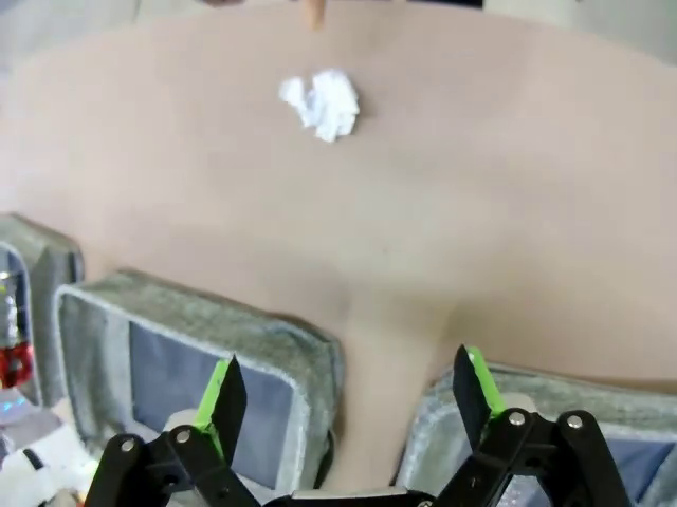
Find which of the point at [236, 390] and the crumpled white paper ball seen at [319, 102] lies farther from the camera. The crumpled white paper ball seen at [319, 102].
Depth comparison between the point at [103, 463] and the point at [300, 15]: which is farther? The point at [300, 15].
What's the depth of the point at [461, 383] in this frame (centimeters)? Around 12.8 centimeters.
The point at [91, 257]: more than 66 centimeters from the lens or not? Yes or no? No.
Checking: how far is the point at [278, 218] from my camera right now (centimeters)? Around 32.0 centimeters.
Camera-to-point at [190, 147] range (centimeters)? Around 34.2 centimeters.
